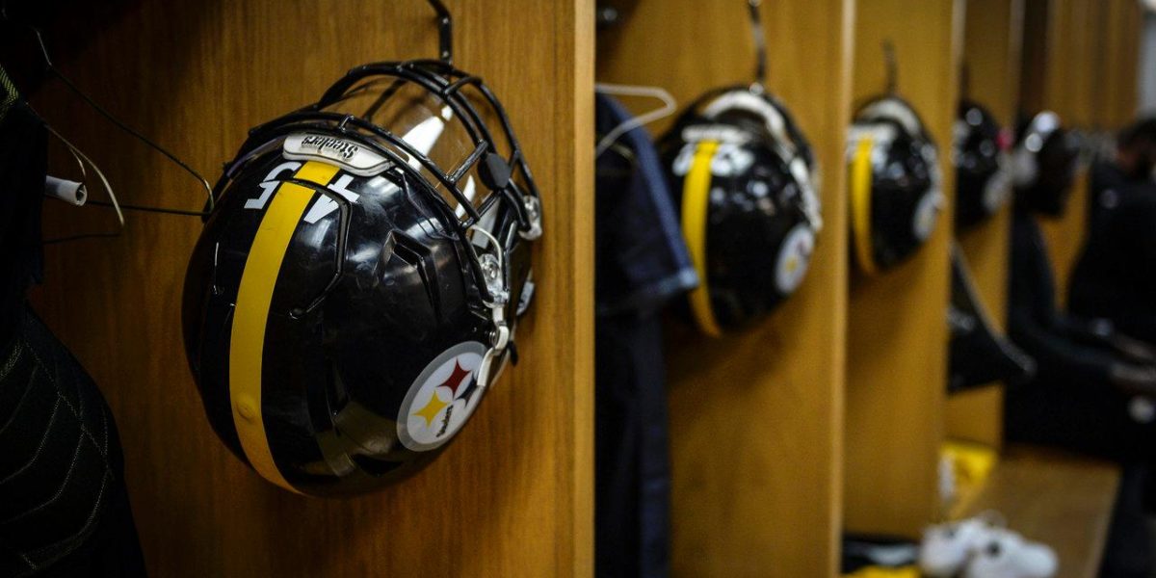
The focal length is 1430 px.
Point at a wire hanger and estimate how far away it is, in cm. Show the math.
Location: (637, 119)
Endpoints: (594, 146), (665, 91)
Apparent span = √((665 − 594)² + (146 − 91)²) = 90 px
Real span ≈ 9.6 cm
Depth = focal length × real span / apparent span = 1430 × 9.6 / 90 = 152.5 cm
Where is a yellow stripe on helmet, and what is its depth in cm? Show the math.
Location: (259, 313)
Endpoints: (254, 468), (305, 163)
Apparent span = √((305 − 254)² + (468 − 163)²) = 309 px
Real span ≈ 20.4 cm
Depth = focal length × real span / apparent span = 1430 × 20.4 / 309 = 94.4 cm
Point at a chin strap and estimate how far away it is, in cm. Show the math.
Location: (495, 300)
Endpoints: (487, 385), (527, 196)
Apparent span = √((527 − 487)² + (385 − 196)²) = 193 px
Real span ≈ 13.9 cm
Depth = focal length × real span / apparent span = 1430 × 13.9 / 193 = 103.0 cm
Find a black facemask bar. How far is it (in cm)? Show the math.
Location: (380, 137)
Endpoints: (266, 122), (537, 195)
Apparent span = √((537 − 266)² + (195 − 122)²) = 281 px
Real span ≈ 20.5 cm
Depth = focal length × real span / apparent span = 1430 × 20.5 / 281 = 104.3 cm
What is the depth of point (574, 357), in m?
1.12
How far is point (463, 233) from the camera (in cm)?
100.2
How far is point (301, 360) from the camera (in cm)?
94.0
